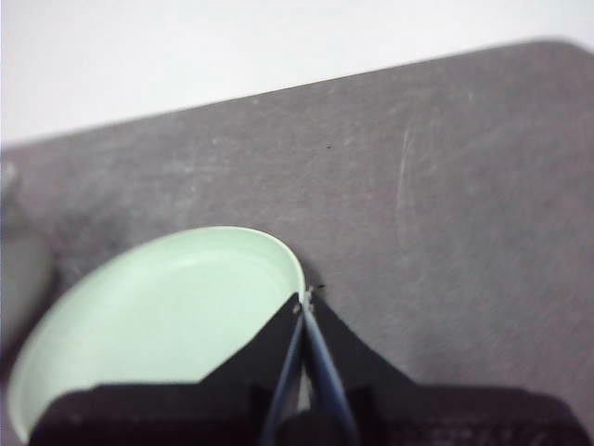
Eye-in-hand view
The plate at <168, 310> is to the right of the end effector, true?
Nope
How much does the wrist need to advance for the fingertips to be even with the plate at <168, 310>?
Approximately 6.3 in
